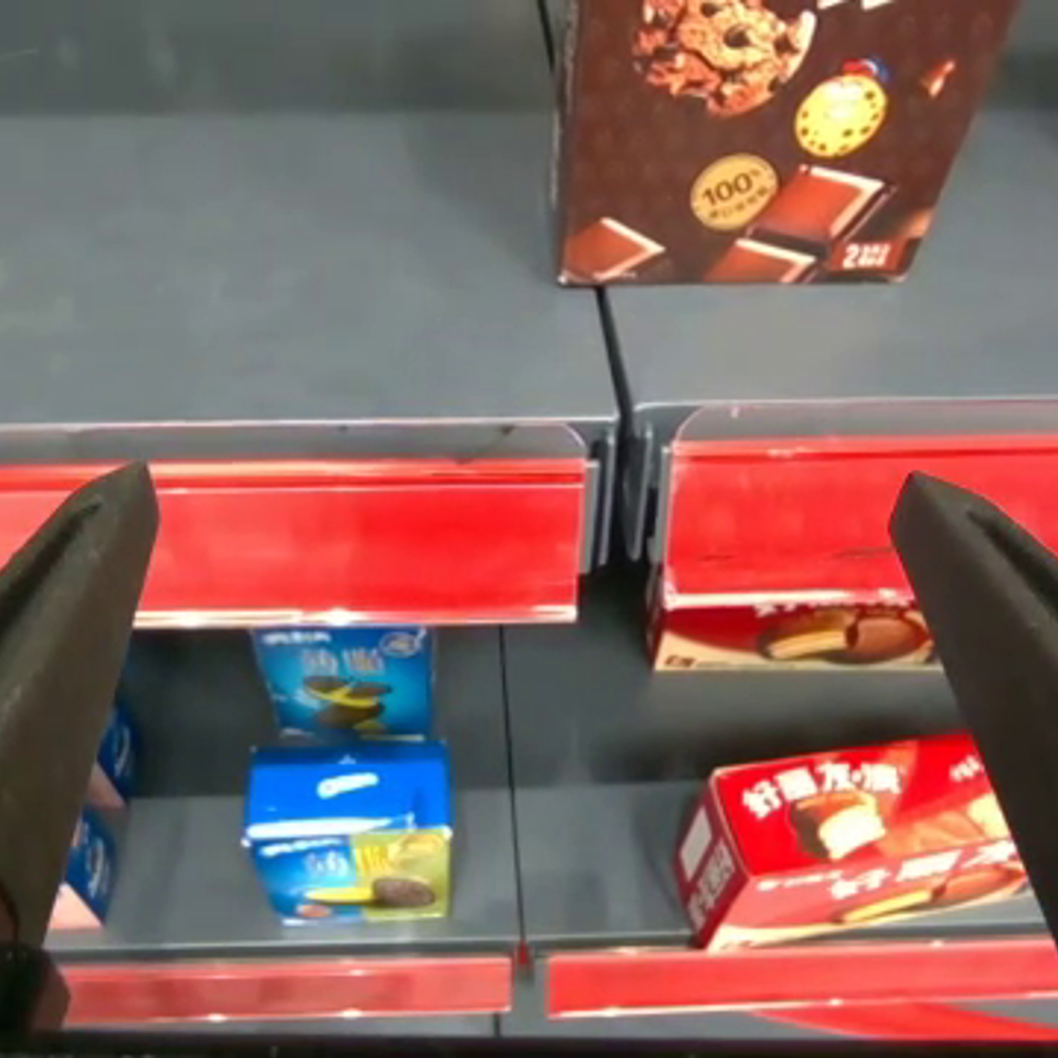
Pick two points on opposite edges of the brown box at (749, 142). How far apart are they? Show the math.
Actual size ≈ 9.0 cm
Edges: (559, 142), (959, 142)
Size in the image = 959 - 559 = 400 px
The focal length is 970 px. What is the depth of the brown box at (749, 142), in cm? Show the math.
Distance = focal length * actual size / size in the image = 970 * 9.0 / 400 = 21.8 cm
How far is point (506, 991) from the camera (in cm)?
55.3
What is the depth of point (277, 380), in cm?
22.5
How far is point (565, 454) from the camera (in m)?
0.220
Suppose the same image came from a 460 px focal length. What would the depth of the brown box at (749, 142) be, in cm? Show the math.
Distance = focal length * actual size / size in the image = 460 * 9.0 / 400 = 10.3 cm
